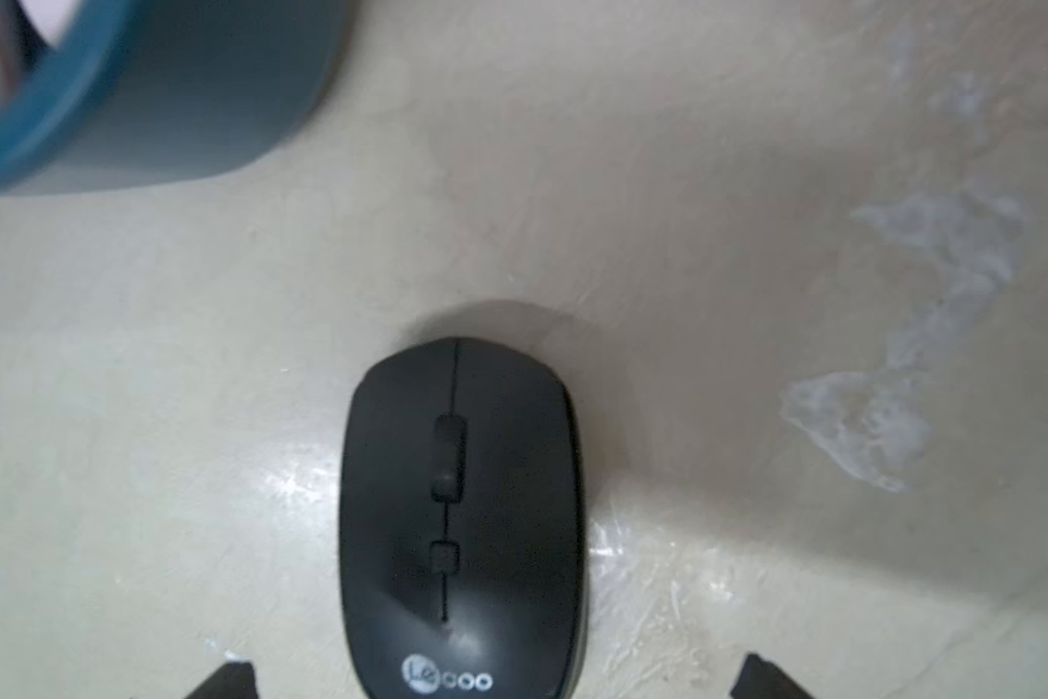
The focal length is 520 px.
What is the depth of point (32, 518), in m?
0.17
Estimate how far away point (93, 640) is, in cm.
18.0
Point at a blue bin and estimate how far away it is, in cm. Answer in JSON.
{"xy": [112, 123], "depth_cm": 7.5}
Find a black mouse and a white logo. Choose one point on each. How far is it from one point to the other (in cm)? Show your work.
Black mouse: pixel (458, 504), depth ≈ 11.1 cm
White logo: pixel (422, 675), depth ≈ 11.7 cm
Difference in the image plane ≈ 3.8 cm
Depth difference = 11.7 - 11.1 = 0.6 cm
Distance = √(difference in the image plane² + depth difference²) = √(3.8² + 0.6²) = 3.8 cm
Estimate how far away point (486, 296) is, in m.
0.13
